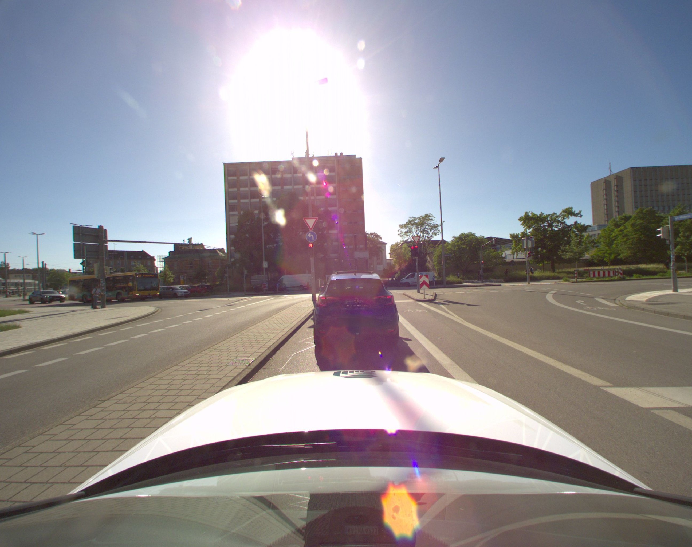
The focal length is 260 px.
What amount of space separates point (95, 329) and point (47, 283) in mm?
70781

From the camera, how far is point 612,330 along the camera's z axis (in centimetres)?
642

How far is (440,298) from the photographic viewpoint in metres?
14.5

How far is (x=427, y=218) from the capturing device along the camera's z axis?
217 ft

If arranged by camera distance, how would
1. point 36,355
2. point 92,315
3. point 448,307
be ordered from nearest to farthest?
point 36,355, point 448,307, point 92,315

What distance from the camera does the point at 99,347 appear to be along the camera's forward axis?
21.1ft

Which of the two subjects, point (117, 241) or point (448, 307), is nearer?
point (448, 307)

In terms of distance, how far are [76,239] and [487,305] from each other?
88.4 ft

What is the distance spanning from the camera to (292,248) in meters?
51.3

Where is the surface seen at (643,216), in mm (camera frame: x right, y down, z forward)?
(52257, -9764, 46333)

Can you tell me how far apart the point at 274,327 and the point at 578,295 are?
49.0 feet

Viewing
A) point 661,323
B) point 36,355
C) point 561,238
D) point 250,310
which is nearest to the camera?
point 36,355

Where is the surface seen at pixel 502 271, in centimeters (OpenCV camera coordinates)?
(2676, -15, 4569)

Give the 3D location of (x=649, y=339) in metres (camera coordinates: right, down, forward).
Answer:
(6.37, 1.41, 5.52)

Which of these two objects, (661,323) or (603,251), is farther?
(603,251)

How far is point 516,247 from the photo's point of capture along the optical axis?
5241 centimetres

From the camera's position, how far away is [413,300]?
45.6 feet

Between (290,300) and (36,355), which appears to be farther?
(290,300)

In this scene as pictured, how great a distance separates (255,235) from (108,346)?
46.5 metres

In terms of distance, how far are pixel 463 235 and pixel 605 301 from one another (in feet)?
119

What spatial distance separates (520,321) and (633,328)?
238 centimetres

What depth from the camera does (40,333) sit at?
8724 millimetres

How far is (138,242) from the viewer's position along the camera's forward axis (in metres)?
22.2
